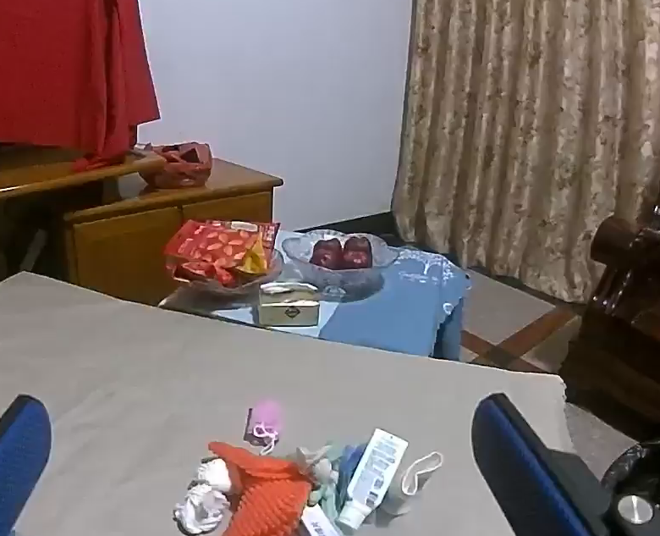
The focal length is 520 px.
Where in the image do you see a crumpled white tissue, and how far from the camera (in mm)? Don't guess: give "n/a" if it isn't shown.
198,505, 549mm
worktop visible?
Yep.
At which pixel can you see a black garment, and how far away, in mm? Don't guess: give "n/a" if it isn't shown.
n/a
